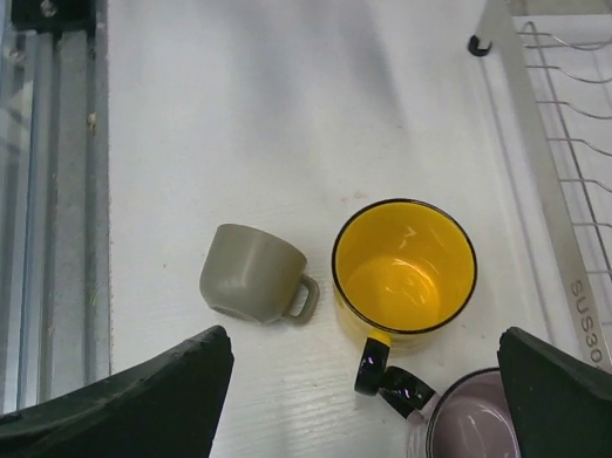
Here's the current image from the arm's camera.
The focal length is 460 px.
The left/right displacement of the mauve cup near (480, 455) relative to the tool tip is 7.7 centimeters right.
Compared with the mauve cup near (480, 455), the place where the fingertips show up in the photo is higher.
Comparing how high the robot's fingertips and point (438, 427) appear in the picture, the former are higher.
